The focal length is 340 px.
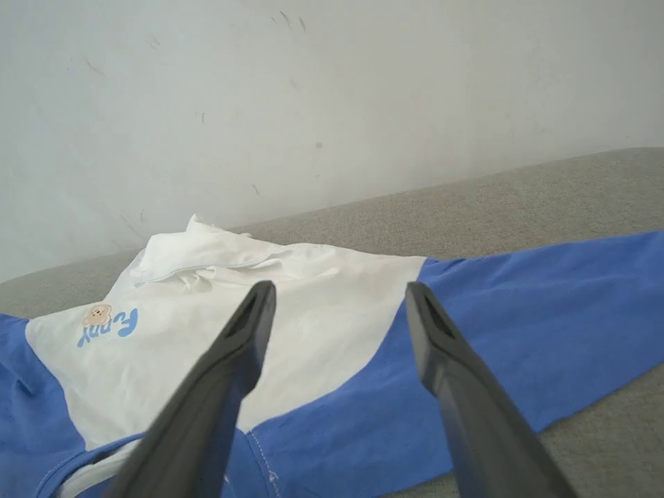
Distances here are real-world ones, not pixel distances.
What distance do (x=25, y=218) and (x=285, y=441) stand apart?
0.749 meters

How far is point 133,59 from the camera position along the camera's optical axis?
1.496 feet

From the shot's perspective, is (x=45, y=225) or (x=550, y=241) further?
(x=45, y=225)

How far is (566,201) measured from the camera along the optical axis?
0.308m

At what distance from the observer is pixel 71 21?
0.433 m

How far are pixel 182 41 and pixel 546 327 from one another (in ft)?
1.661

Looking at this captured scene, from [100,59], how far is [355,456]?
0.564 m

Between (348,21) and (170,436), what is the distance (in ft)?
1.515

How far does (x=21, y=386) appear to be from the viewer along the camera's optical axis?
0.270 meters

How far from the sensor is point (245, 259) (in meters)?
0.308

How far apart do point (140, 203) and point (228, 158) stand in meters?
0.198

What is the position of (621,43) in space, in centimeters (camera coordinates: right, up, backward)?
(34.5, 24.6, -38.4)

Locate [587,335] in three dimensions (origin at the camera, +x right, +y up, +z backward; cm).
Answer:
(14.6, -5.0, -19.1)

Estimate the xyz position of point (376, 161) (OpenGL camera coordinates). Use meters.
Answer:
(0.066, 0.131, -0.513)

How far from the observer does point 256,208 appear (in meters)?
0.586

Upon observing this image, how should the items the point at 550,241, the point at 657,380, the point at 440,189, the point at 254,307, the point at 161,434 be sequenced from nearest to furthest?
the point at 161,434 → the point at 254,307 → the point at 657,380 → the point at 550,241 → the point at 440,189

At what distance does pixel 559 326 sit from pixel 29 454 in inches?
13.96

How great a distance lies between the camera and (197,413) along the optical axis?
0.227 ft

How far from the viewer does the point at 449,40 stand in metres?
0.406

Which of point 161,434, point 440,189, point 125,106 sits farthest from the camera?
point 125,106

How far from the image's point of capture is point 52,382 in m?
0.269

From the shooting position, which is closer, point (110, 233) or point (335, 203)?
point (335, 203)

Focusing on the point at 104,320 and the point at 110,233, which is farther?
the point at 110,233
